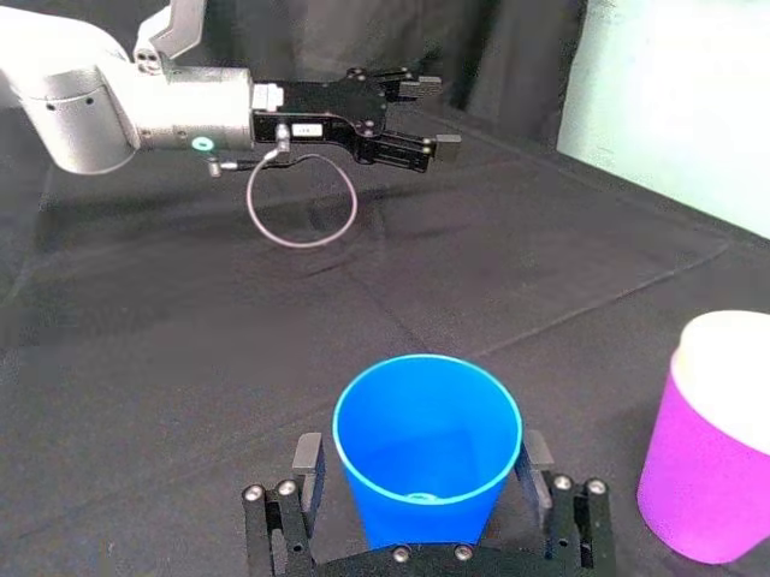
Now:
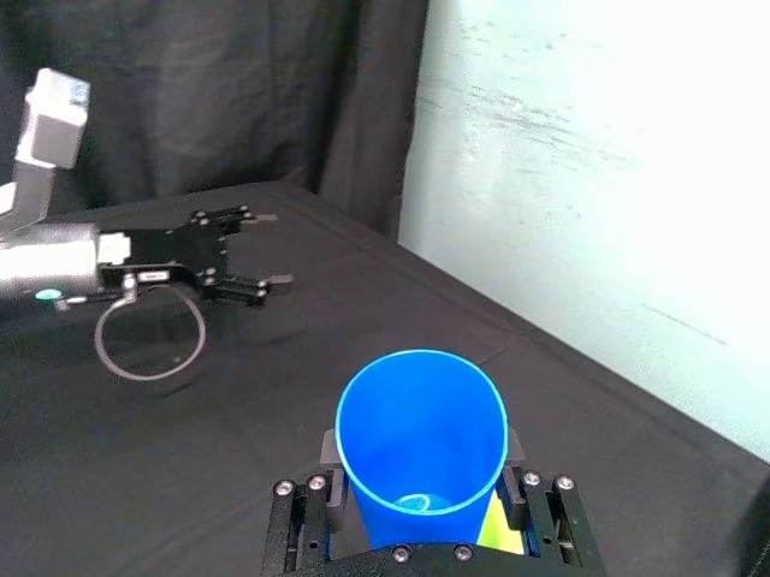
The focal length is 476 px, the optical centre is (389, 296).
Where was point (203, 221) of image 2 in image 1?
[361, 77]
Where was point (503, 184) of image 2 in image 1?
[695, 89]
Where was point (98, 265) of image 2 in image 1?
[251, 111]
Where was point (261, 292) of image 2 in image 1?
[426, 149]
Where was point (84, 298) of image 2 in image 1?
[236, 164]
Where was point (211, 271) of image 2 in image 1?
[369, 123]
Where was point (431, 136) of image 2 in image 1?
[600, 43]
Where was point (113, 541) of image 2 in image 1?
[260, 399]
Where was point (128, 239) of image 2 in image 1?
[281, 90]
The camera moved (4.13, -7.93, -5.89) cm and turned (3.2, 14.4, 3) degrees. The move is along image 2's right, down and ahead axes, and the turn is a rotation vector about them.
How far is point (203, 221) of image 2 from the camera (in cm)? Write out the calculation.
Same point in image 1: (361, 77)
Lens distortion: small
Corrected for the turn = (361, 77) rotated by (-3.2, -14.4, -3) degrees = (227, 103)
Parallax in y = 103 − 221 = -118 px
Pixels from centre = 103 − 296 = -193 px
Depth = (focal length × move down − pixels from centre × move ahead) / parallax = (476 × (-7.93) − (-193) × (-5.89)) / (-118) = (-3774.68 − 1136.77) / (-118) = -4911.45 / (-118) = 41.6 cm
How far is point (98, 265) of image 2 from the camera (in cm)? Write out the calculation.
Same point in image 1: (251, 111)
Lens distortion: small
Corrected for the turn = (251, 111) rotated by (-3.2, -14.4, -3) degrees = (102, 133)
Parallax in y = 133 − 265 = -132 px
Pixels from centre = 133 − 296 = -163 px
Depth = (focal length × move down − pixels from centre × move ahead) / parallax = (476 × (-7.93) − (-163) × (-5.89)) / (-132) = (-3774.68 − 960.07) / (-132) = -4734.75 / (-132) = 35.9 cm
